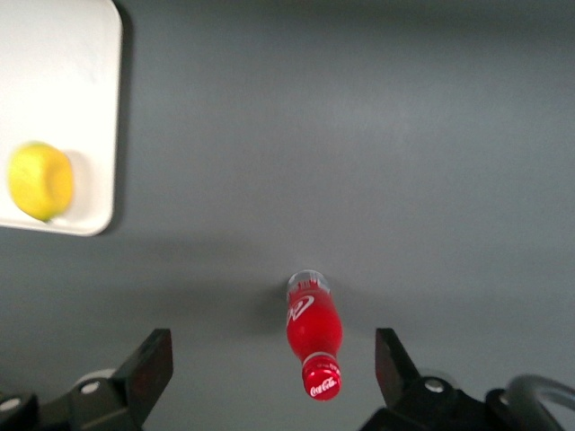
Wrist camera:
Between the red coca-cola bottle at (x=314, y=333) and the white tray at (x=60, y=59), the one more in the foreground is the red coca-cola bottle.
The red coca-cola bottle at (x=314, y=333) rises nineteen centimetres from the work surface.
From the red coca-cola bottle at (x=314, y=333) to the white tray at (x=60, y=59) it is forty centimetres.
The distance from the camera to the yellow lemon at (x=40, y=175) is thirty-five centimetres.
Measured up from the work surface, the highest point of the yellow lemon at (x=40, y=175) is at five centimetres.
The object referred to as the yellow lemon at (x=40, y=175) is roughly eight centimetres long.
